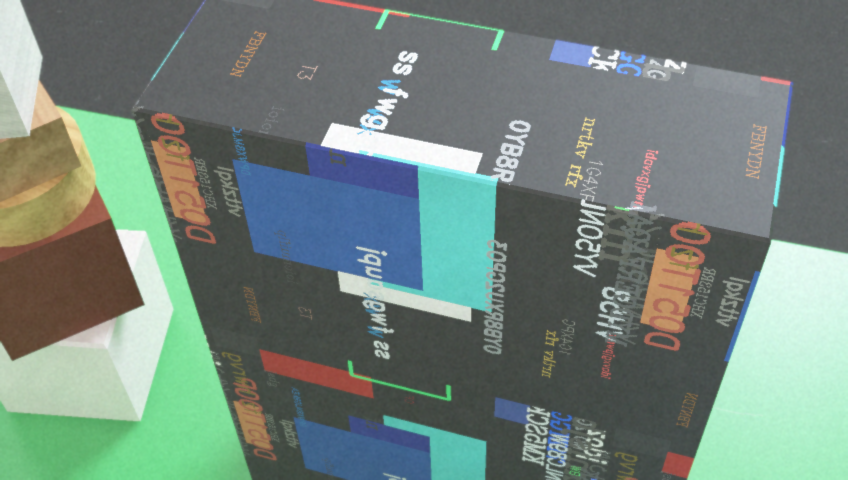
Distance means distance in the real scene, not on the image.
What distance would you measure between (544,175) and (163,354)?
284 mm

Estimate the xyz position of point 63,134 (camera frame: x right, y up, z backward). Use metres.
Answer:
(-0.124, 0.036, -0.375)

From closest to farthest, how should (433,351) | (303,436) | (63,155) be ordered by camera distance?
(433,351) < (63,155) < (303,436)

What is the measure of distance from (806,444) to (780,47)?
118.5 cm

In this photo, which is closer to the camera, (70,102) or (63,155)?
(63,155)

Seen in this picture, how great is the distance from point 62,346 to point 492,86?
0.233m

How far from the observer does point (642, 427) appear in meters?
0.332

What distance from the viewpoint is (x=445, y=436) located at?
375mm

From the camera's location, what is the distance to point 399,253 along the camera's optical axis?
0.988 ft

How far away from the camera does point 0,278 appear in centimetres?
39.4

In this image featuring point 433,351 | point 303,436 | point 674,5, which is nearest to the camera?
point 433,351

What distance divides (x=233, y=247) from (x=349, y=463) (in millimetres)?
126

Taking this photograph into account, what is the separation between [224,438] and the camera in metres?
0.471

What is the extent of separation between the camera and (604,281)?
11.16 inches

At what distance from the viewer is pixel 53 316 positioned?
0.421m

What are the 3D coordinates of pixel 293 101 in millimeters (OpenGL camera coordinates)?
(-35, 37, -287)

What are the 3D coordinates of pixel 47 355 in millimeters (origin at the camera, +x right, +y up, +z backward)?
(-153, -47, -440)

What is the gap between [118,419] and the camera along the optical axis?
477 mm

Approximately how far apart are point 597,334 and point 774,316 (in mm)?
232

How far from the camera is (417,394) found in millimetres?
358

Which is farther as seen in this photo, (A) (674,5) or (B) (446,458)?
(A) (674,5)

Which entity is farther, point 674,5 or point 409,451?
point 674,5

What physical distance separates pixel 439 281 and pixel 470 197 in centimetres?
4.0
